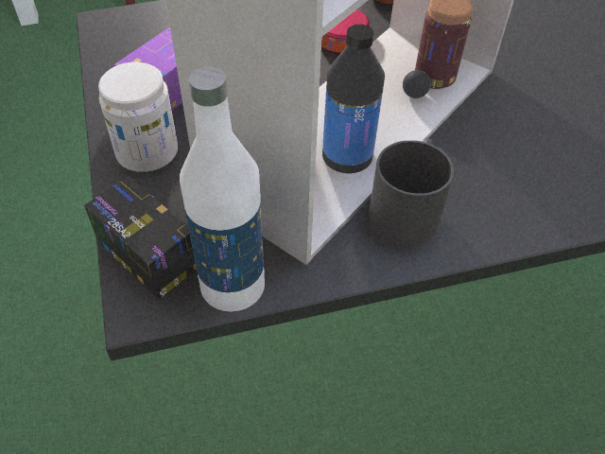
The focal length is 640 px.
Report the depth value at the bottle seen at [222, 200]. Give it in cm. It's 58.0 centimetres away.
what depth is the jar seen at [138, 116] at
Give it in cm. The camera is 77.8 centimetres from the jar seen at [138, 116].
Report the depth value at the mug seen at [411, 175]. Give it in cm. It's about 81.3 centimetres away.
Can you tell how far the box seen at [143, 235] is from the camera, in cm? 70.3 centimetres from the camera.
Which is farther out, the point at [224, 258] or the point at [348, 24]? My answer is the point at [348, 24].
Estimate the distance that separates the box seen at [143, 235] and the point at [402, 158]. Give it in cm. It comes to 32.4 centimetres.
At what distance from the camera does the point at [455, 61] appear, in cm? Roughly 92.3 centimetres from the viewpoint.
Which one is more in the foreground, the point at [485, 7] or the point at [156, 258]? Looks like the point at [156, 258].
